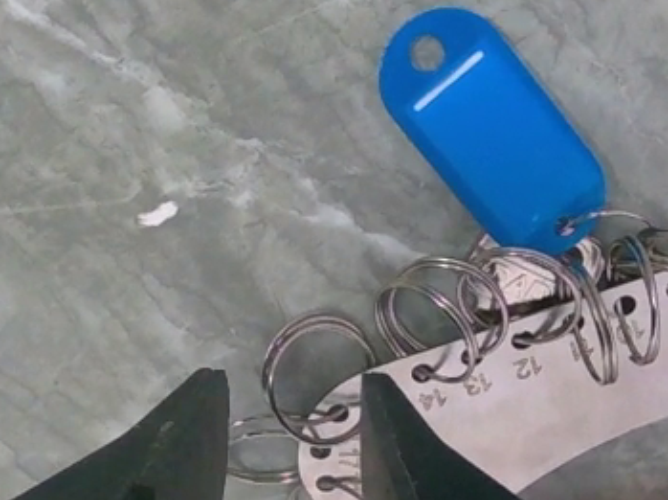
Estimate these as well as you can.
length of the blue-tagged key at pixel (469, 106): 48mm
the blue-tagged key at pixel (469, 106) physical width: 22mm
